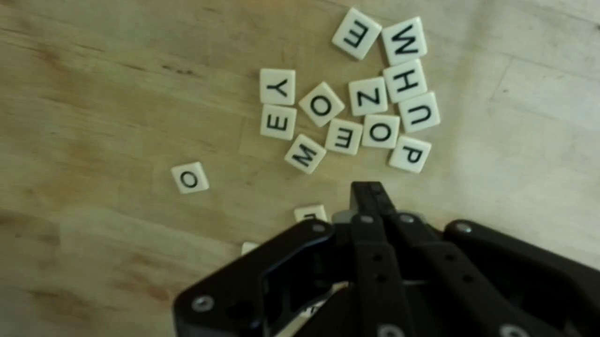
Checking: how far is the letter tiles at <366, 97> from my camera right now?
18 centimetres.
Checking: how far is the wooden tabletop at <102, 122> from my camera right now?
21 centimetres.
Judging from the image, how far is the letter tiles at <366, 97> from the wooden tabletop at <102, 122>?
16 centimetres.
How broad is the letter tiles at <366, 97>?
2 centimetres.
